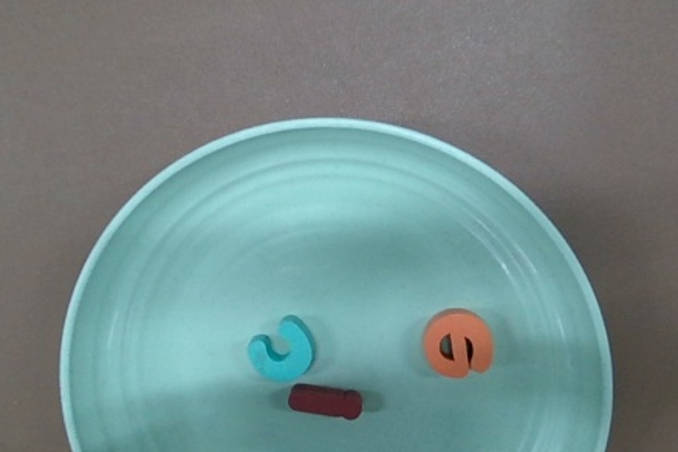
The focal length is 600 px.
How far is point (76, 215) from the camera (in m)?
0.239
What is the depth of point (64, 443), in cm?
25.3
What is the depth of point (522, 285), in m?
0.219
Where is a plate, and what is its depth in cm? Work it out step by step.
Pixel: (356, 226)
Endpoints: (62, 362), (609, 362)
Apparent span = 609 - 62 = 547 px
Actual span: about 19.4 cm
Depth = focal length * actual span / apparent span = 600 * 19.4 / 547 = 21.3 cm
